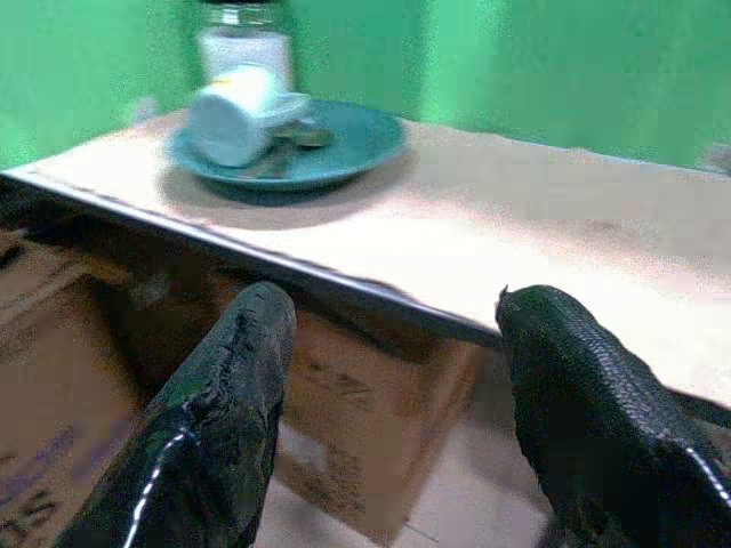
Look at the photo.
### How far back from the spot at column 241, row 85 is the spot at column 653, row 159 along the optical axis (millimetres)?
67 millimetres.

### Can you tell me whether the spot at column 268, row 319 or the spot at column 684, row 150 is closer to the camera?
The spot at column 268, row 319.

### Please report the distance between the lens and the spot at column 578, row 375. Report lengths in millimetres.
68 millimetres.

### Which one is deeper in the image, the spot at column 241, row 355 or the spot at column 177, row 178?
The spot at column 177, row 178.

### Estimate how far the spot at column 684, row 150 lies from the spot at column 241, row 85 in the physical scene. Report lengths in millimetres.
426 millimetres.

